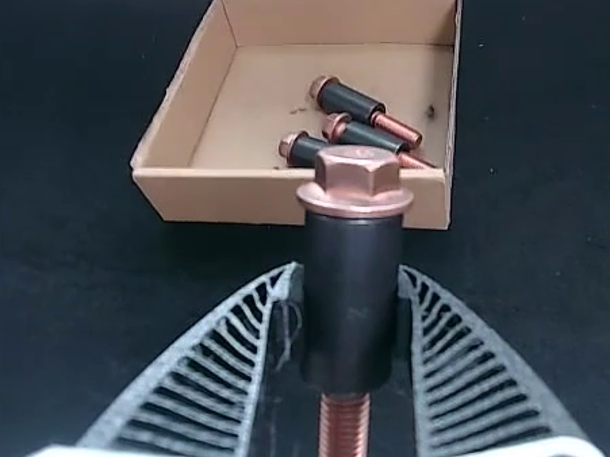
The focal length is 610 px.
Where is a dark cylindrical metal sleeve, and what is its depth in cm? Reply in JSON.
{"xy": [352, 254], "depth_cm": 11.4}
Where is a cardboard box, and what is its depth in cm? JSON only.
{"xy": [248, 80], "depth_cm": 40.2}
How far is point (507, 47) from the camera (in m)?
0.394
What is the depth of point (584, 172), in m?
0.323
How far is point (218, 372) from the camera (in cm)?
9.6
